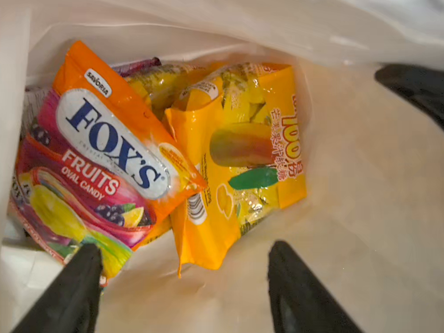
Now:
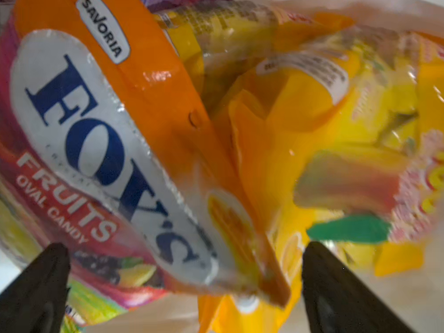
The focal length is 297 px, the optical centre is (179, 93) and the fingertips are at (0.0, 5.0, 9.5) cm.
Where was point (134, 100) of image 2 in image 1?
[117, 110]
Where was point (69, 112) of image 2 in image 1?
[89, 122]
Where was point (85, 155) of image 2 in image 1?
[99, 140]
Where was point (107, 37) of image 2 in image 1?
[100, 87]
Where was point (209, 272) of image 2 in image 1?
[167, 182]
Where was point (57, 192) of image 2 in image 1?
[84, 171]
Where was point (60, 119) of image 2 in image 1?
[85, 126]
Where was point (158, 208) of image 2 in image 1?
[137, 155]
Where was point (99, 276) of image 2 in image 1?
[112, 222]
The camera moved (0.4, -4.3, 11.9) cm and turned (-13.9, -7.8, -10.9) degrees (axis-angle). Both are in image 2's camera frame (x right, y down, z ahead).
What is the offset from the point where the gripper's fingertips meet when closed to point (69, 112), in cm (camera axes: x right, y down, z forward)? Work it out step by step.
Match in image 1: (89, 122)
Lens distortion: small, but non-square pixels can throw off triangulation
Estimated depth ≈ 9.4 cm
Right of the camera = (x - centre x) · depth / focal length = (69 - 179) · 9.4 / 297 = -3.5 cm
Down from the camera = (y - centre y) · depth / focal length = (112 - 93) · 9.4 / 297 = 0.6 cm
Offset = (right, down, depth) - fingertips = (-3.5, 0.6, 9.4) - (0.0, 5.0, 9.5) = (-3.5, -4.4, -0.1) cm
Would the fingertips close on that exact spot? no
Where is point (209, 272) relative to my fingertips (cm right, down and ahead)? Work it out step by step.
Match in image 1: (167, 182)
Lens distortion: small
With the camera's turn undone = (167, 182) rotated by (13.9, 7.8, 10.9) degrees = (198, 108)
Disparity in y = 108 - 272 = -164 px
Pixels from centre = 108 - 93 = 15 px
Depth = (focal length · move down - pixels from centre · move ahead) / disparity = (297 · (-4.3) - 15 · 11.9) / (-164) = (-1277.1 - 178.5) / (-164) = -1455.6 / (-164) = 8.9 cm
Right of the camera ≈ 0.9 cm
Down from the camera ≈ 5.0 cm
Offset = (right, down, depth) - fingertips = (0.9, 5.0, 8.9) - (0.0, 5.0, 9.5) = (0.9, 0.0, -0.6) cm
Would the fingertips close on that exact spot? yes
